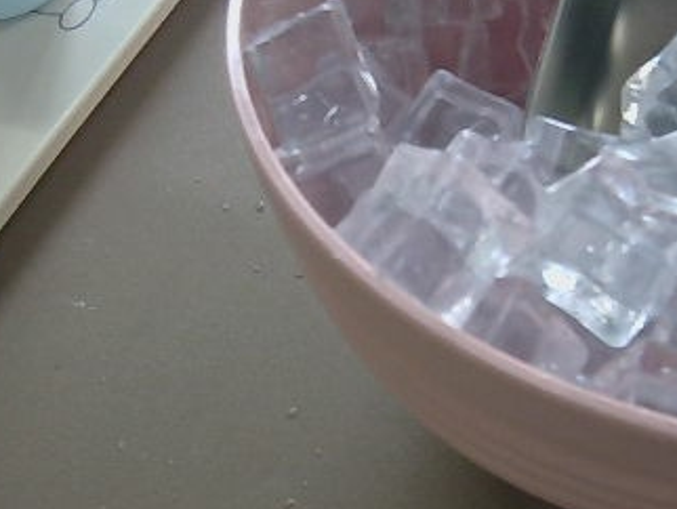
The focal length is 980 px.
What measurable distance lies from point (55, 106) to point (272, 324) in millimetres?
129

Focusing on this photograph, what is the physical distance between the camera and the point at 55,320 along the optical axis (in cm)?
29.9

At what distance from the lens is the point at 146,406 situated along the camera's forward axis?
276 mm

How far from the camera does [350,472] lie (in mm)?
256

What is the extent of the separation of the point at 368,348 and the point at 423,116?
0.087 m

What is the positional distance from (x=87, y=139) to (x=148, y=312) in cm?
7.9

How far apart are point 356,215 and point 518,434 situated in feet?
0.184

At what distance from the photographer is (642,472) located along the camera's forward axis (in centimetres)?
13.7

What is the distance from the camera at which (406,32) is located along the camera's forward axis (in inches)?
9.90

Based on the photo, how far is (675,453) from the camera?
5.07 inches

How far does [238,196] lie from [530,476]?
177mm

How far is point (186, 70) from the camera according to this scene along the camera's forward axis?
0.355m

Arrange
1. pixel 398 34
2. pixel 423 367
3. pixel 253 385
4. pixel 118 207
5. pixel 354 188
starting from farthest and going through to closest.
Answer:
pixel 118 207 → pixel 253 385 → pixel 398 34 → pixel 354 188 → pixel 423 367

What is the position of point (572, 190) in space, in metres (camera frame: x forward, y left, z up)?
(0.172, -0.041, 0.011)

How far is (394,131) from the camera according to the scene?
0.235m

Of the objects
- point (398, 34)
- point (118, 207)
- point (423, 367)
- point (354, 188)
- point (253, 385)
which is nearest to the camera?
point (423, 367)

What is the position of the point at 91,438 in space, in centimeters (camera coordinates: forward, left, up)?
(27.3, 6.9, -5.2)

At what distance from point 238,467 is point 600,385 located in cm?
13.1

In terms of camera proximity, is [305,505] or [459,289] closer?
[459,289]

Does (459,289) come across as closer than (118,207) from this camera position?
Yes

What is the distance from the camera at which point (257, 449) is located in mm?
264

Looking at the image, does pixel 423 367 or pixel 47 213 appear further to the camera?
pixel 47 213

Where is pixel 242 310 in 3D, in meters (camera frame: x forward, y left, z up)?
(0.291, 0.029, -0.017)
